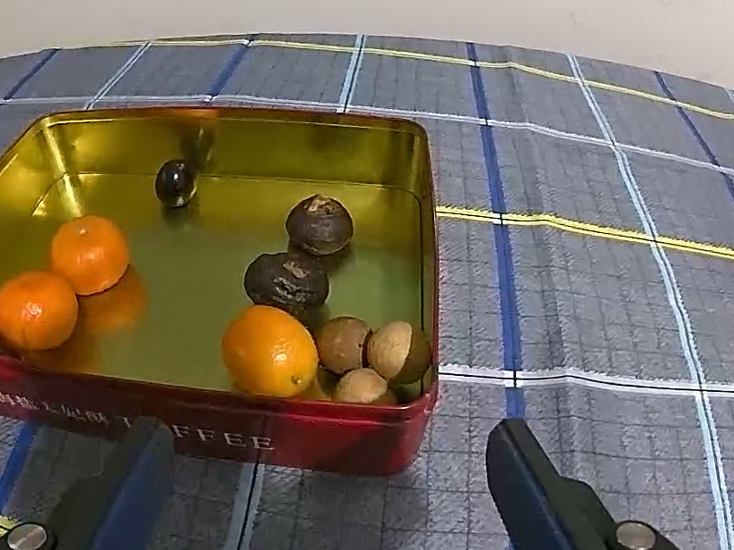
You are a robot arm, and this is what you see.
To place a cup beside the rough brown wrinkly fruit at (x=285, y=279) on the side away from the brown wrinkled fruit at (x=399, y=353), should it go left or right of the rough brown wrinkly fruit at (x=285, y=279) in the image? left
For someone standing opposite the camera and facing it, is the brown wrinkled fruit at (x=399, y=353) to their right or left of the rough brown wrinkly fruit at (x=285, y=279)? left
